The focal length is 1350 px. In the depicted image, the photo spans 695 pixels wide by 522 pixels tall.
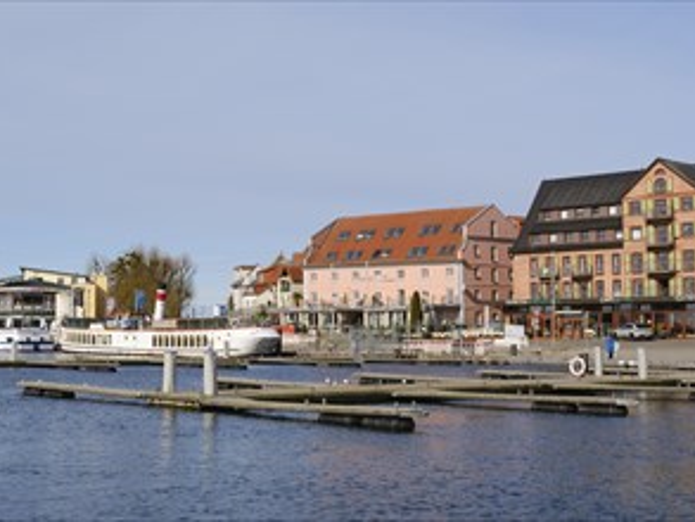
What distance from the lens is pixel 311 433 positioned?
42.1 metres

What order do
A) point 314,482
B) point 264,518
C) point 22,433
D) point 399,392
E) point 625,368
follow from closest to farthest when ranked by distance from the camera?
1. point 264,518
2. point 314,482
3. point 22,433
4. point 399,392
5. point 625,368

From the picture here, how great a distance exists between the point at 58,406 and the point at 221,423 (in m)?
10.7

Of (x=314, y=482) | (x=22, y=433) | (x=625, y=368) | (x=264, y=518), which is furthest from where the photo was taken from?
(x=625, y=368)

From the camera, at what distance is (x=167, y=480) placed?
1222 inches

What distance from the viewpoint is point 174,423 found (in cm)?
4440

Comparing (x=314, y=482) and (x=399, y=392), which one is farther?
(x=399, y=392)

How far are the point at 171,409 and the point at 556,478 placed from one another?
68.5ft

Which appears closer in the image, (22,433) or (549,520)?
(549,520)

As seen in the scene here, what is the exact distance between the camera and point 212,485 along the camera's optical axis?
3034 centimetres

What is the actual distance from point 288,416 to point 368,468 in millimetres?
14455

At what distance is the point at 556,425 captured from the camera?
4506 centimetres

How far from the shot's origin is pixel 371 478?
3156cm

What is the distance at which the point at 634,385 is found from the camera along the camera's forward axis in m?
59.8

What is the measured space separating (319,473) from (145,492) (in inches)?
193

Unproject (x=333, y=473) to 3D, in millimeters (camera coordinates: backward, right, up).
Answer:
(-32418, -351, -5095)

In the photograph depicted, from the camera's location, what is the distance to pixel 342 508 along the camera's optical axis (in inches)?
1070

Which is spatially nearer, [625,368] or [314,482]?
[314,482]

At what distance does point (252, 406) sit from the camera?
46.9 m

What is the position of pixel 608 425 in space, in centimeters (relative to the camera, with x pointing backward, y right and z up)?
(-4523, 856, -543)

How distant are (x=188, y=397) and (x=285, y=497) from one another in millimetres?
20670

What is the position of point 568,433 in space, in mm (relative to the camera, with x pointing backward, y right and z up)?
(-42518, 6814, -5339)

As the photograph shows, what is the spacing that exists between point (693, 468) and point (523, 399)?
1680 cm
